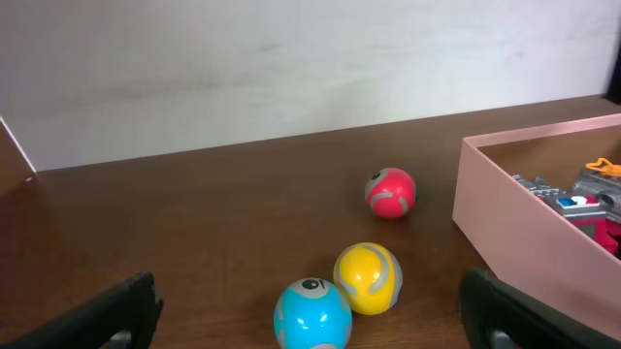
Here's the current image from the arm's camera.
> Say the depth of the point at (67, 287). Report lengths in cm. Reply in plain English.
Around 34.7 cm.
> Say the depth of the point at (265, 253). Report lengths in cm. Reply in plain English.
Around 35.3 cm.
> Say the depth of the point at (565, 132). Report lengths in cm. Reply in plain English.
Around 30.4 cm.
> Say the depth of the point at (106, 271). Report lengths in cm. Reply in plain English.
Around 36.1 cm.
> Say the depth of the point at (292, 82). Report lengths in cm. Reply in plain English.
Around 57.5 cm.
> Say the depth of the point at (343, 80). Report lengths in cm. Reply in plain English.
Around 58.0 cm.
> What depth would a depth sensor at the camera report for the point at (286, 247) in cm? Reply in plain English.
35.7 cm, roughly.
